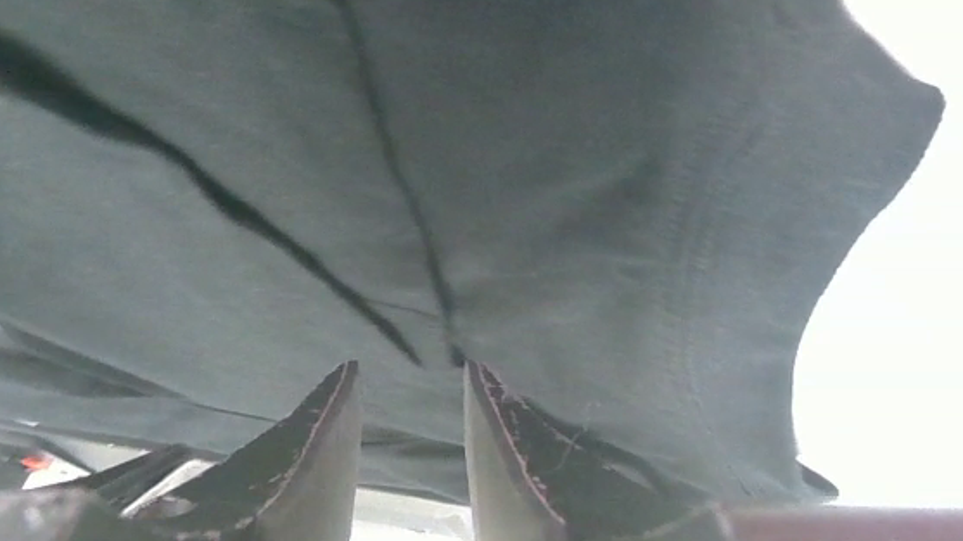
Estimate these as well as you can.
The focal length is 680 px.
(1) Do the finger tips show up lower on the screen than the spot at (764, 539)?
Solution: No.
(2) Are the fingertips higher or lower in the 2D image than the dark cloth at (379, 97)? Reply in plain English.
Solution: The fingertips are lower in the 2D image.
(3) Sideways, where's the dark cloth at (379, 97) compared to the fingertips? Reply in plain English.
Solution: It's 5 mm left.
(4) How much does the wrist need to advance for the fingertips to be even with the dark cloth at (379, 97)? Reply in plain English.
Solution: Around 15 mm to go.
